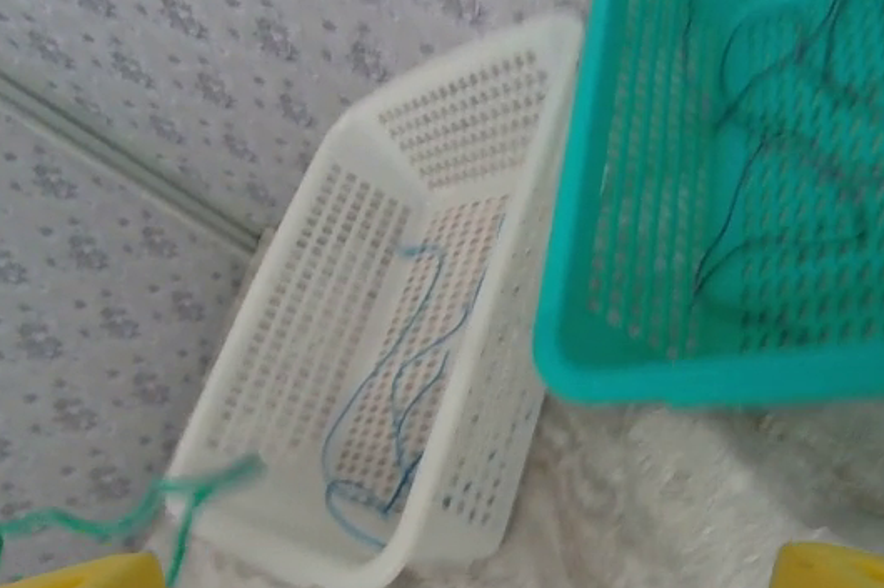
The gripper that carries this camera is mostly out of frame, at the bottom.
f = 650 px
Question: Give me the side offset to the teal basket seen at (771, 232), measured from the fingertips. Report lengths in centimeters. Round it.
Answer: 16 cm to the right

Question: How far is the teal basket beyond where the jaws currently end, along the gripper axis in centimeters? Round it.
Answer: ~26 cm

